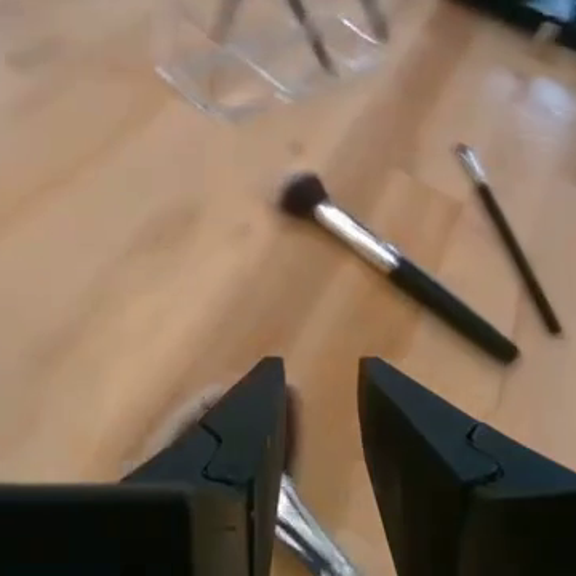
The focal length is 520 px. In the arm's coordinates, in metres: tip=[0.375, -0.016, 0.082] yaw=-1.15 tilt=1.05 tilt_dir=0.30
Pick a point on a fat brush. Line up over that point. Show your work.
Fat brush: pixel (396, 263)
Spot straight below the gripper: (251, 517)
Offset right in the picture: about 0.068 m
Offset up in the picture: about 0.122 m
Picture right, in the arm's axes = (cos(yaw), sin(yaw)) = (cos(-1.15), sin(-1.15)) = (0.408, -0.913)
Picture up, in the arm's axes = (-sin(yaw), cos(yaw)) = (0.913, 0.408)
Move = offset right * picture right + offset up * picture up = 0.068 * (0.408, -0.913) + 0.122 * (0.913, 0.408) = (0.139, -0.012) m
Target = tip + move = (0.375, -0.016) + (0.139, -0.012) = (0.514, -0.028) m
Length of the move = sqrt(0.139^2 + (-0.012)^2) = 0.140 m
Lined up before the move (within 0.02 m)? 0.140 >= 0.02, so no
